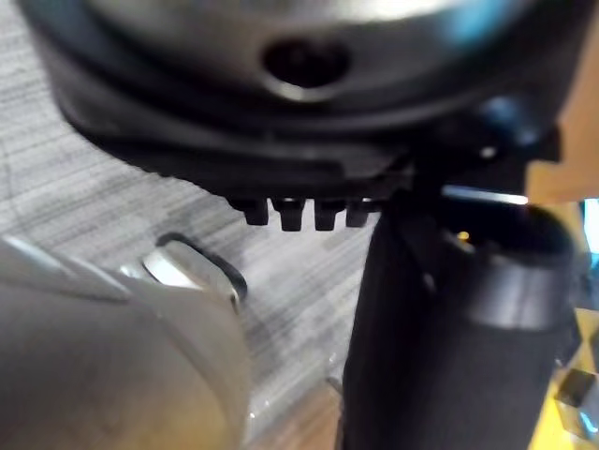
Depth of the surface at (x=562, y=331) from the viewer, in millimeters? 44 mm
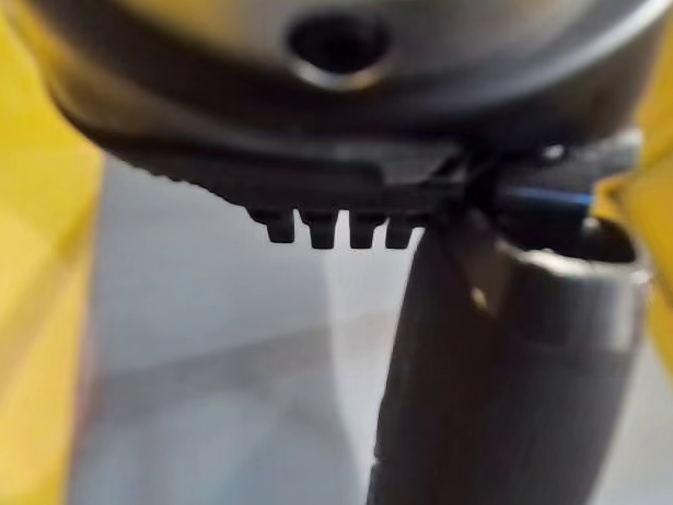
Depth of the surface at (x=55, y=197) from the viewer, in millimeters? 139 mm
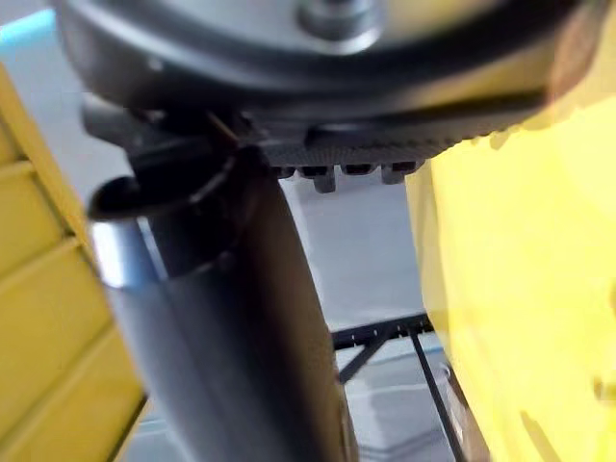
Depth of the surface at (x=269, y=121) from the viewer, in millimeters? 60 mm
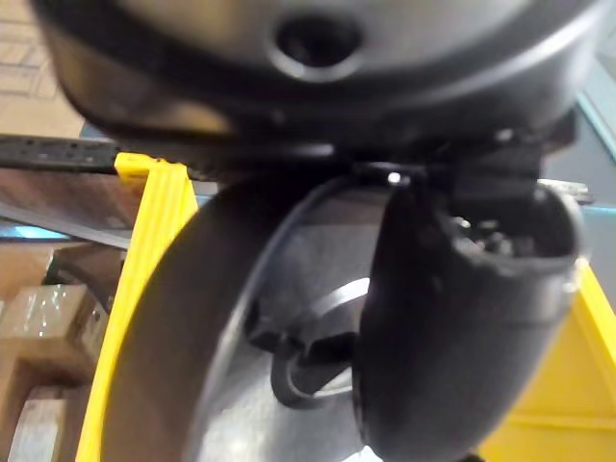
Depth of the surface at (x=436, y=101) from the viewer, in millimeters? 43 mm
